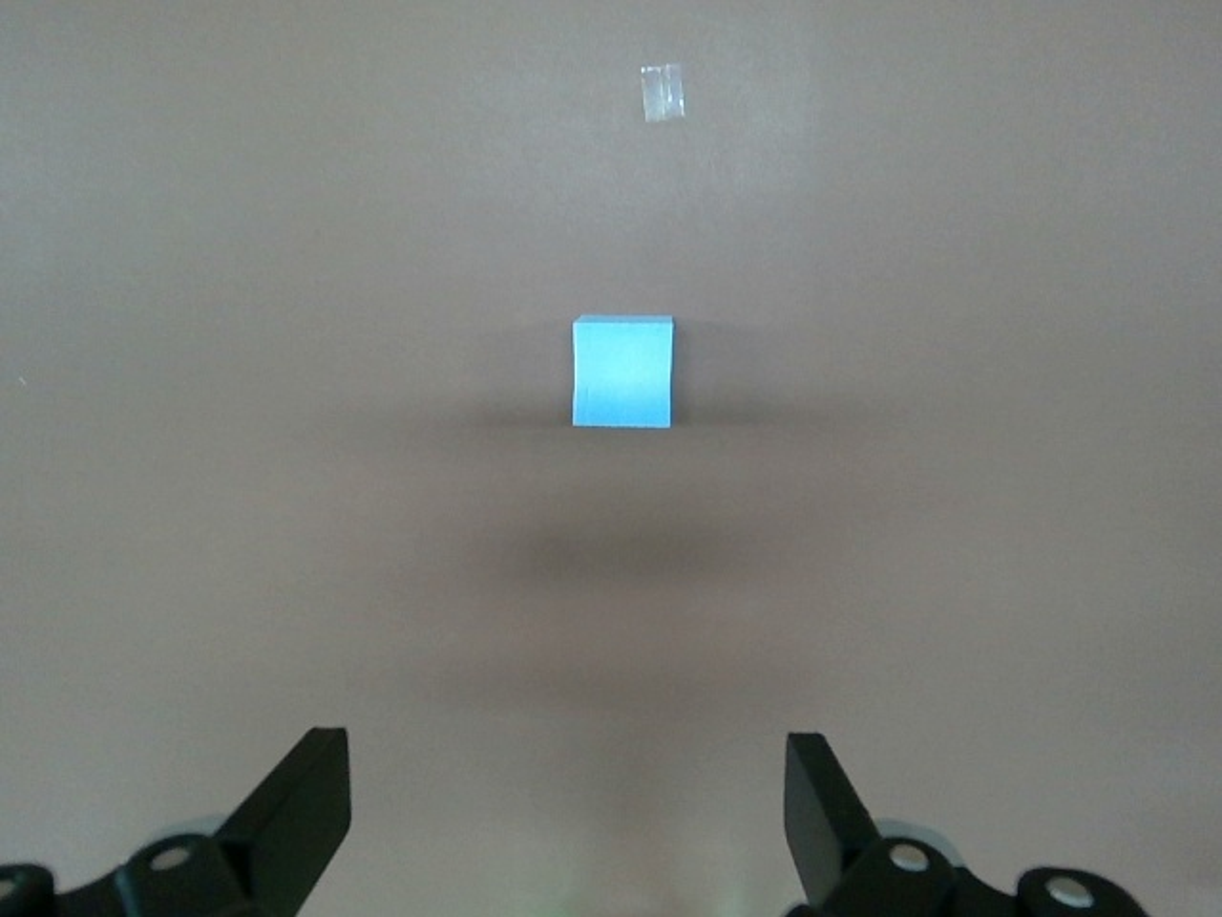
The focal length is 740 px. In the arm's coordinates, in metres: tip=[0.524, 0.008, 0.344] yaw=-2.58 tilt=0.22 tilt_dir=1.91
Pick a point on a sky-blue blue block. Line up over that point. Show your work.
Sky-blue blue block: at (621, 352)
Spot straight below the gripper: (623, 425)
Offset right in the image: about -0.001 m
Offset up in the image: about 0.042 m
Image right, in the arm's axes = (cos(yaw), sin(yaw)) = (cos(-2.58), sin(-2.58)) = (-0.846, -0.533)
Image up, in the arm's axes = (-sin(yaw), cos(yaw)) = (0.533, -0.846)
Move = offset right * image right + offset up * image up = -0.001 * (-0.846, -0.533) + 0.042 * (0.533, -0.846) = (0.023, -0.035) m
Goal = tip + move = (0.524, 0.008) + (0.023, -0.035) = (0.547, -0.027) m
Distance to move = sqrt(0.023^2 + (-0.035)^2) = 0.042 m
Lined up already (within 0.02 m)? 0.042 >= 0.02, so no
